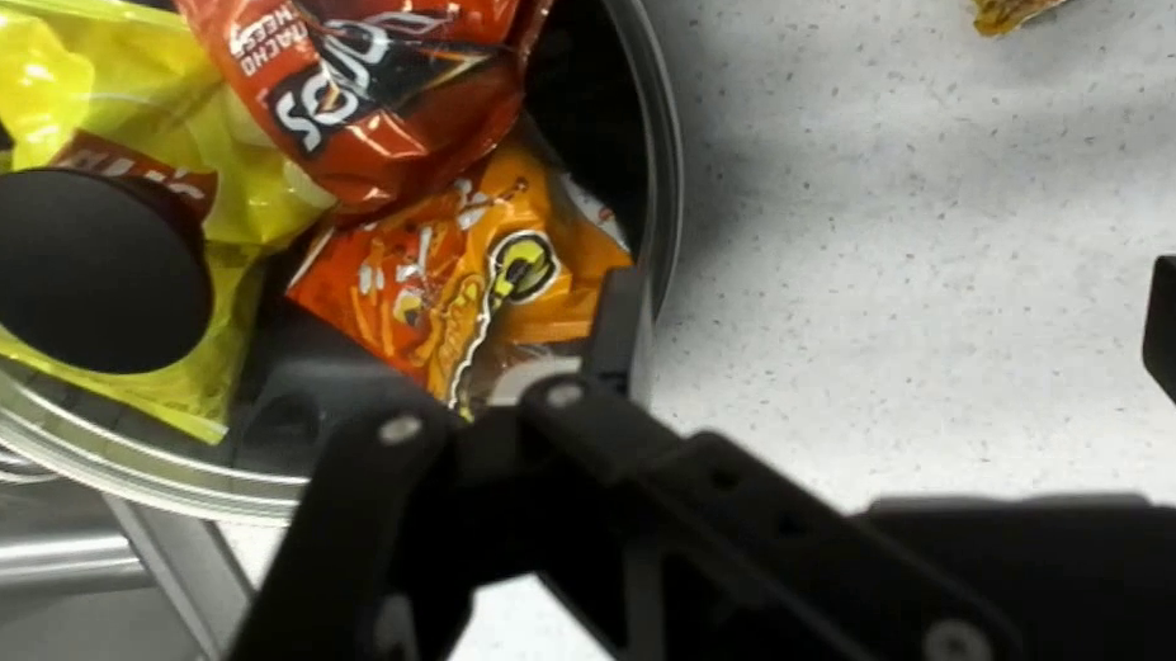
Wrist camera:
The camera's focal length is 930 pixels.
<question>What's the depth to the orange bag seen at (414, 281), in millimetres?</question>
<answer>286 millimetres</answer>
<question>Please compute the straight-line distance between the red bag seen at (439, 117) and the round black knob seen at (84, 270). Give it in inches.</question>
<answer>3.7 inches</answer>
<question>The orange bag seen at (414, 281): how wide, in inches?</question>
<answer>2.3 inches</answer>
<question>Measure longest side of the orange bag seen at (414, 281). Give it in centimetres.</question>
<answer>8.7 centimetres</answer>
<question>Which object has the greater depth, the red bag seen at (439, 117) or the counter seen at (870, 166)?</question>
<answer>the counter</answer>
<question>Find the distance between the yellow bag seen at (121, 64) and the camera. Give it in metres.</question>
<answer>0.257 metres</answer>
